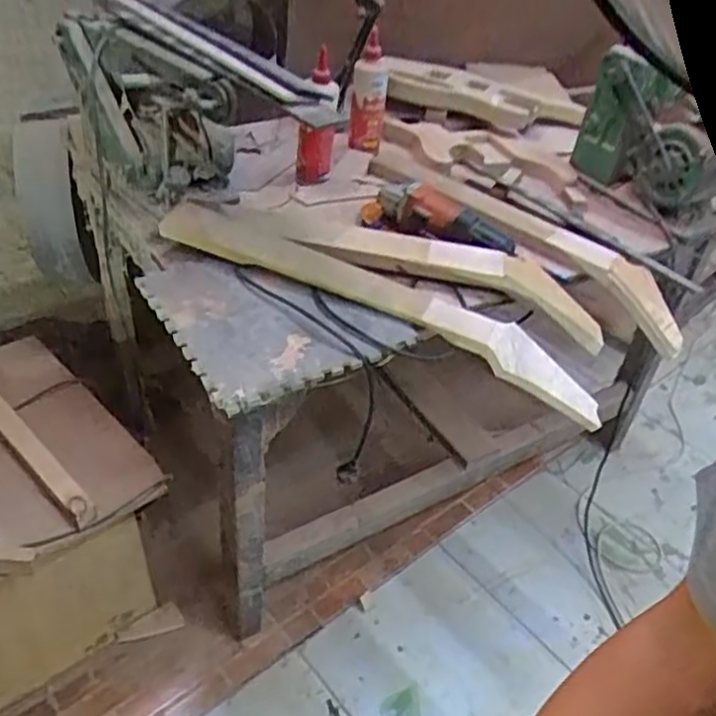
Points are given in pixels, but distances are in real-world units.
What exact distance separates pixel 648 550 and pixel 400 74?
1.178 meters

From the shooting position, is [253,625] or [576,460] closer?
[253,625]

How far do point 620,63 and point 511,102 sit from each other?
12.11 inches

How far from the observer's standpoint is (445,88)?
152.2 centimetres

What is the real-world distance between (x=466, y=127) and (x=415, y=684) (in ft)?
3.640

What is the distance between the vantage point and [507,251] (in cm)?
109.0

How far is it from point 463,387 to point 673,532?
2.027 feet

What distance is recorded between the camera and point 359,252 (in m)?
1.078

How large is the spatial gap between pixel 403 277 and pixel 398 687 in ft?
2.522

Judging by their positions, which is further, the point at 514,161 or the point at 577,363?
the point at 577,363

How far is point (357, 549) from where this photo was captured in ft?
4.928

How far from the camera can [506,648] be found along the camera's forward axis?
54.72 inches

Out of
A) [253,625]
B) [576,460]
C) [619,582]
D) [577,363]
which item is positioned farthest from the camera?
[577,363]

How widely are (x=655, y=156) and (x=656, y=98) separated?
3.89 inches

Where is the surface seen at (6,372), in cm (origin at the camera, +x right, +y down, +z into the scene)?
(-69.0, 2.8, 137.8)

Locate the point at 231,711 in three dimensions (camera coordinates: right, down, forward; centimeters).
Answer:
(-22.2, 62.3, 124.6)

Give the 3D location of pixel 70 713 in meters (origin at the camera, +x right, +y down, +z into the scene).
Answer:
(-0.489, 0.605, 1.199)

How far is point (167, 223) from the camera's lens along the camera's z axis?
3.491 ft

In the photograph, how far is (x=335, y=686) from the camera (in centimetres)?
129.5

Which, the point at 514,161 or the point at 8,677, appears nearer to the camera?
the point at 8,677

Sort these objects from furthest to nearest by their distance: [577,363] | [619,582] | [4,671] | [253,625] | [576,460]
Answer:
[577,363] → [576,460] → [619,582] → [253,625] → [4,671]

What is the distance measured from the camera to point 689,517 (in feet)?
5.533

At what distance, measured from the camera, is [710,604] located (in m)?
0.376
